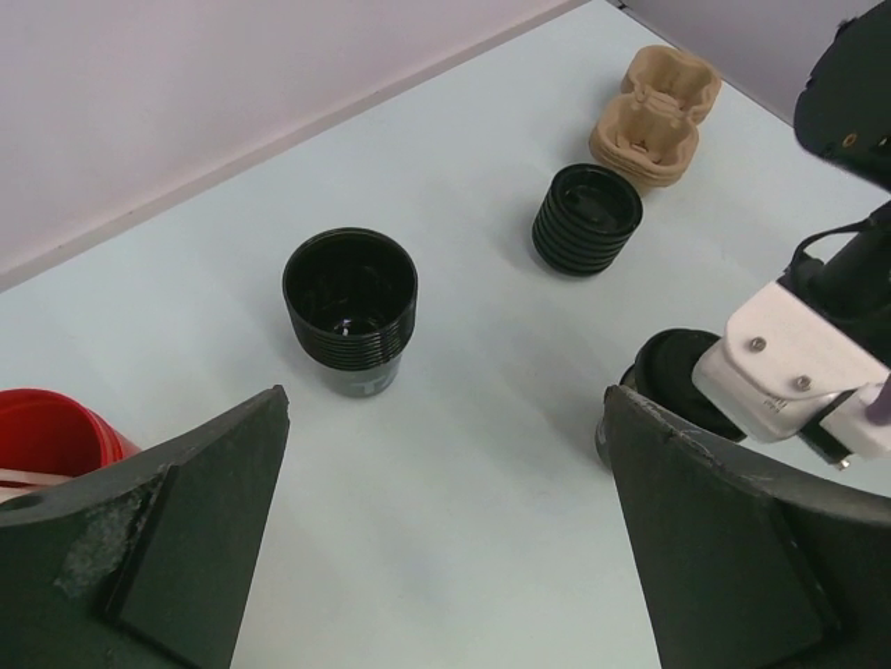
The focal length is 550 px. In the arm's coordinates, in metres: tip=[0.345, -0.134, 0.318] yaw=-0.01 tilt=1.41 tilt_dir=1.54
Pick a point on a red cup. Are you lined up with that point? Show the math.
Red cup: pixel (50, 435)
Spot straight below the gripper: (419, 563)
Error right in the picture: about -0.232 m
Error up in the picture: about 0.058 m
Picture right, in the arm's axes = (cos(yaw), sin(yaw)) = (cos(-0.01), sin(-0.01)) = (1.000, -0.010)
Picture up, in the arm's axes = (-sin(yaw), cos(yaw)) = (0.010, 1.000)
Move = error right * picture right + error up * picture up = -0.232 * (1.000, -0.010) + 0.058 * (0.010, 1.000) = (-0.231, 0.060) m
Target = tip + move = (0.345, -0.134) + (-0.231, 0.060) = (0.114, -0.074) m
Length of the move = sqrt((-0.231)^2 + 0.060^2) = 0.239 m
Lined up (within 0.02 m)? 0.239 >= 0.02, so no
